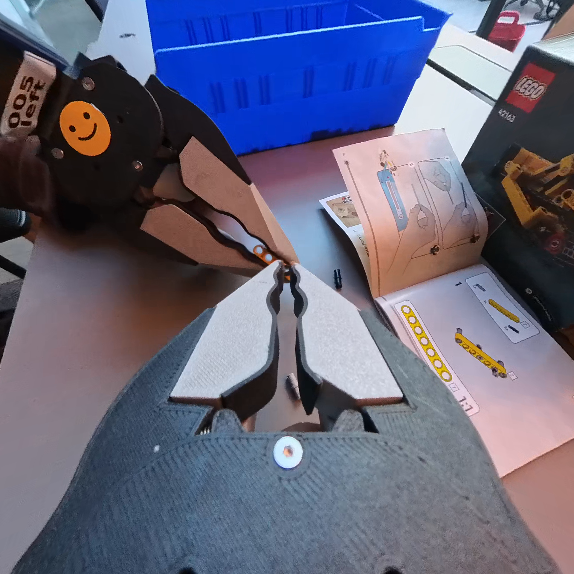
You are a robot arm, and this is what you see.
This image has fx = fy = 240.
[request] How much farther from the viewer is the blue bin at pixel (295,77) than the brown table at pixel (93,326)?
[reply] about 5.3 cm
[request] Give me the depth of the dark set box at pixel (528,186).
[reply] about 16.0 cm
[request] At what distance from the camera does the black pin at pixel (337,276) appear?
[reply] about 19.6 cm
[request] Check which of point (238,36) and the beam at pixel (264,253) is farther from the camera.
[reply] point (238,36)
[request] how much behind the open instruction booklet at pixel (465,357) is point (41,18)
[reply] about 290.6 cm
